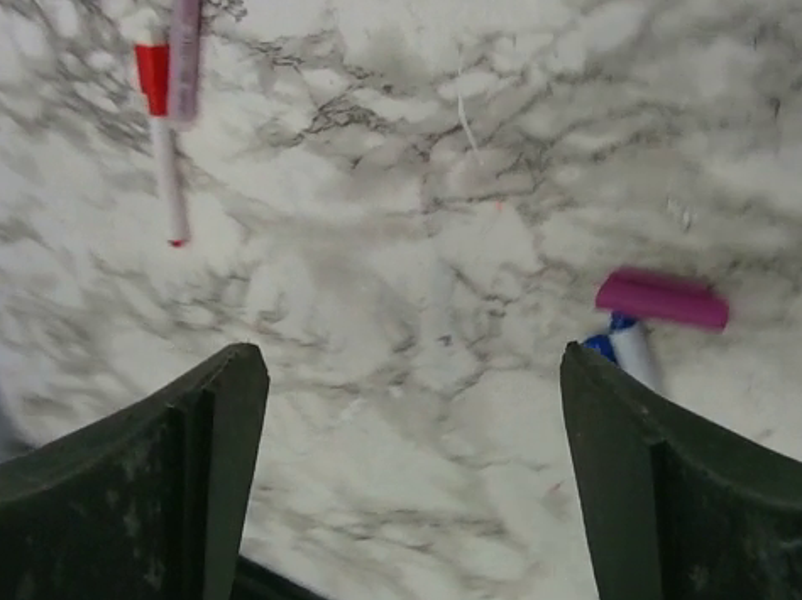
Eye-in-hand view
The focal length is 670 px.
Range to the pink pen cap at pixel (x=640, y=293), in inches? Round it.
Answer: 9 in
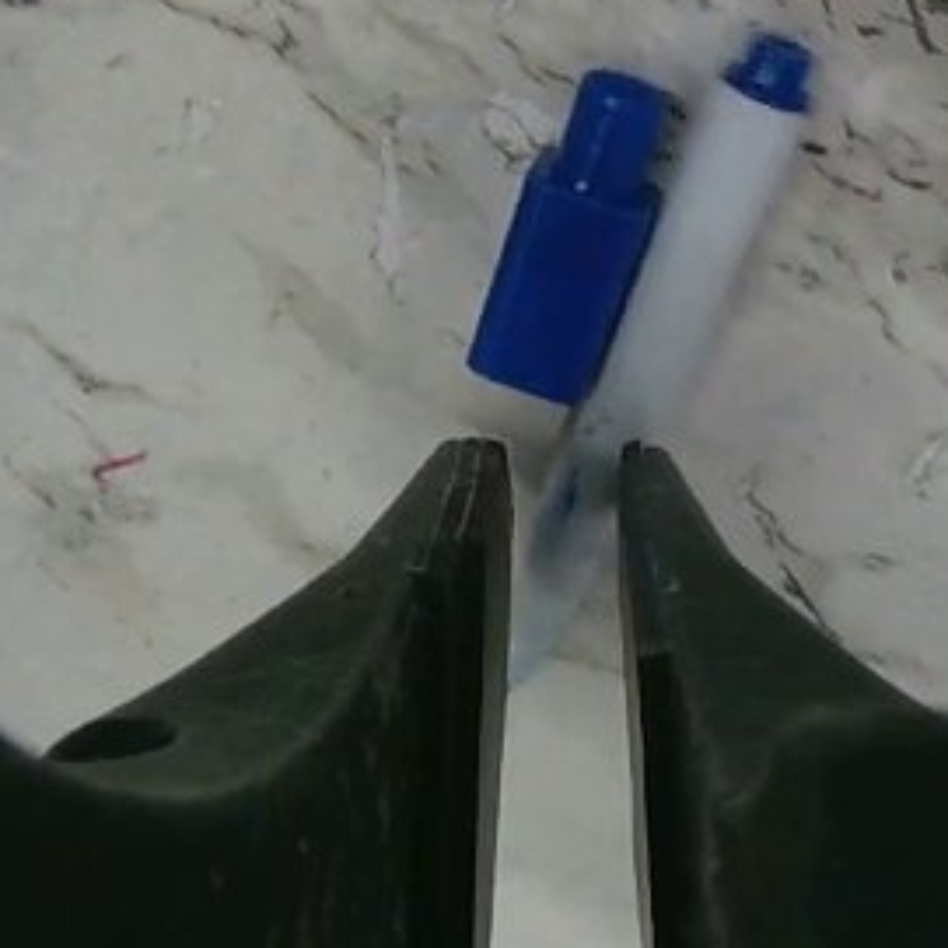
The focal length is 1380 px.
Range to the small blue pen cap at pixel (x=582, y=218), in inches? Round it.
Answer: 5 in
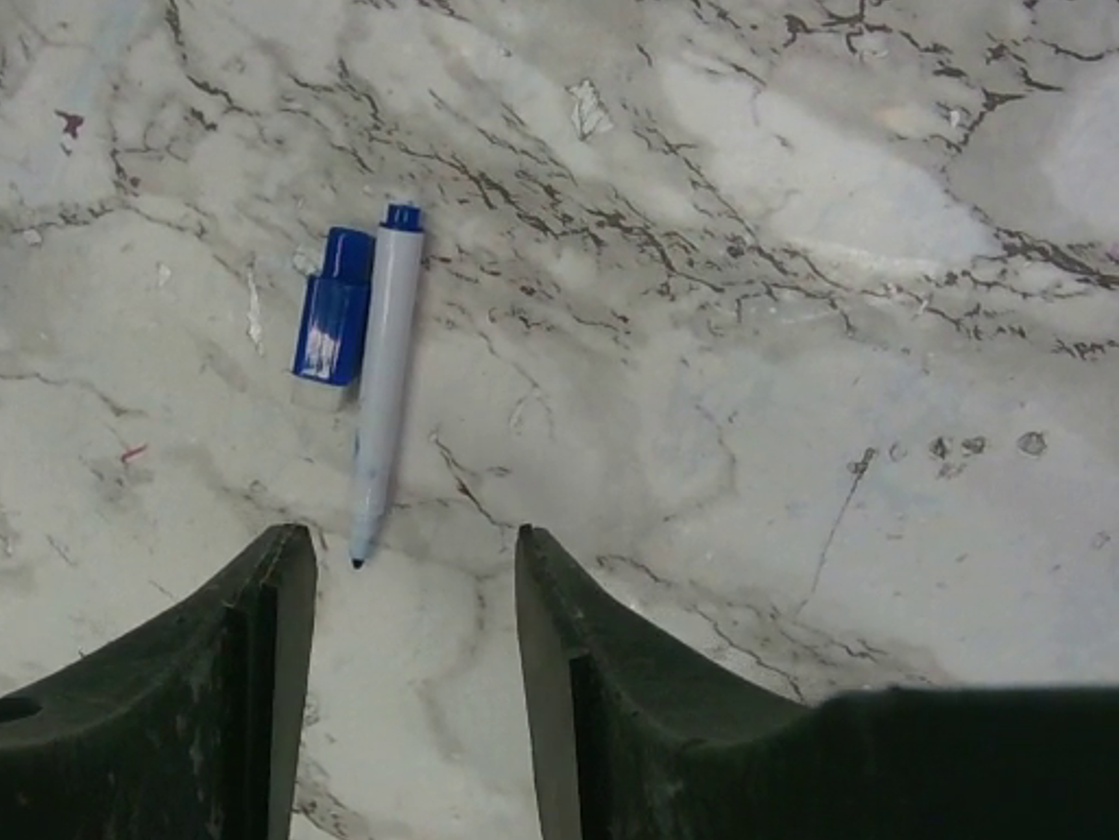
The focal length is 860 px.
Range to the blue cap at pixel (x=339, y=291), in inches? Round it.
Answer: 7 in
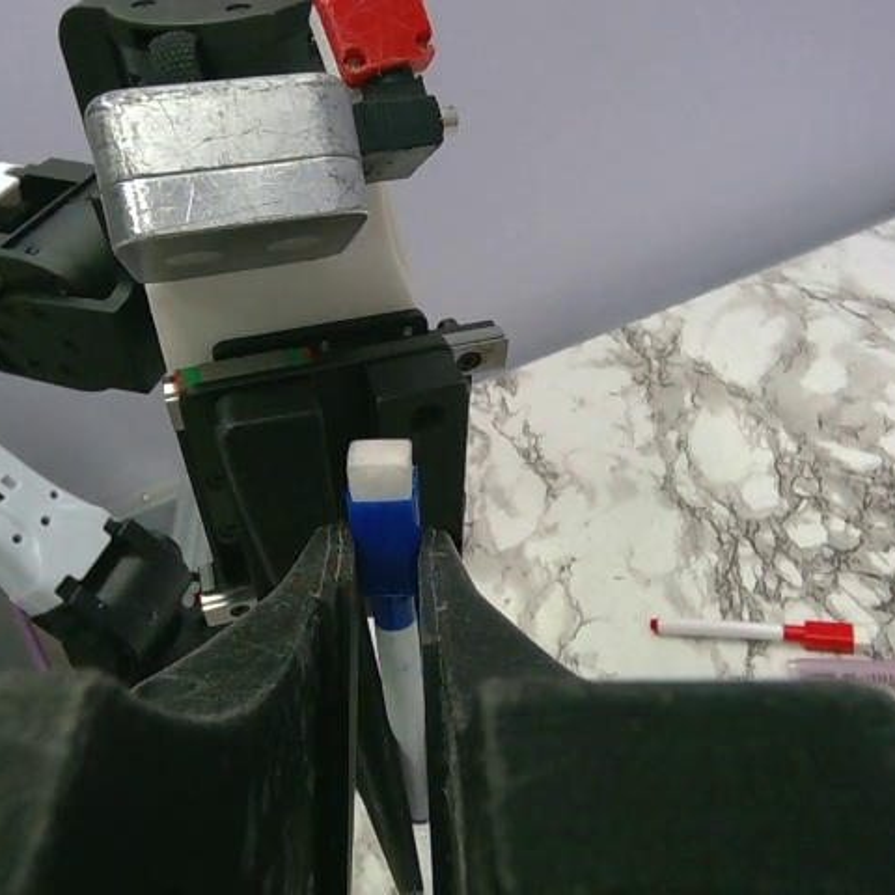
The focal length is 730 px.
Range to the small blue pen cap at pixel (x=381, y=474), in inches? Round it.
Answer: 5 in
